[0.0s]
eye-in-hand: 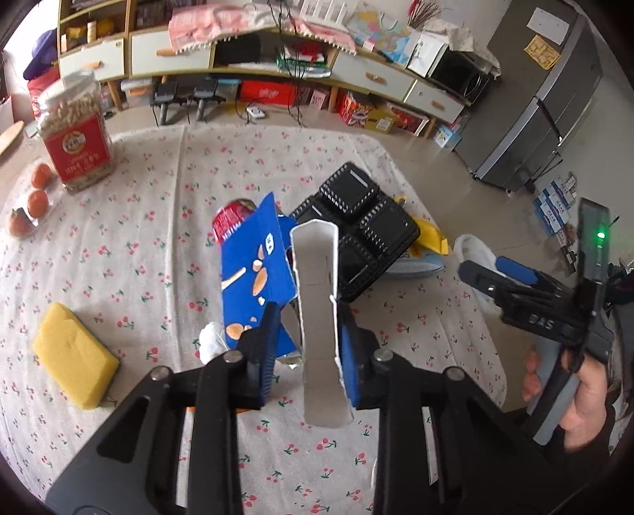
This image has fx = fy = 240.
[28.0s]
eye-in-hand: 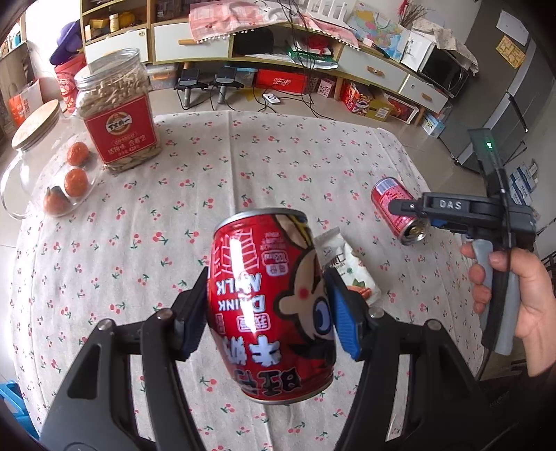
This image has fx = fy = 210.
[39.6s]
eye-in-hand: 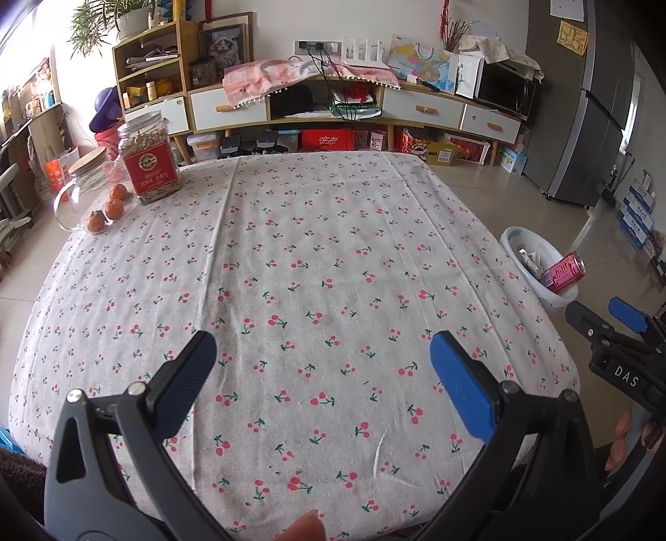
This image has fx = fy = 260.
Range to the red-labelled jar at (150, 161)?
328 millimetres

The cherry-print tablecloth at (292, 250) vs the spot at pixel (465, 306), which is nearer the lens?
The spot at pixel (465, 306)

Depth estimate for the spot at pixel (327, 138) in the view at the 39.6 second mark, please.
1220 millimetres

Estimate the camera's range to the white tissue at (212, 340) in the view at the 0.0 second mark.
179 millimetres

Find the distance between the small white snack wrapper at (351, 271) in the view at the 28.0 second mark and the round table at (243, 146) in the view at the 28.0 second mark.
221 millimetres

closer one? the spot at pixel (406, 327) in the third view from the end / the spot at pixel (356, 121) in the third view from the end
The spot at pixel (406, 327) in the third view from the end

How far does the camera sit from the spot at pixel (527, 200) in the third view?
1097 millimetres

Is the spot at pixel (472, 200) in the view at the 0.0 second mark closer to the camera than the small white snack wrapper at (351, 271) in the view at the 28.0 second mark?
No

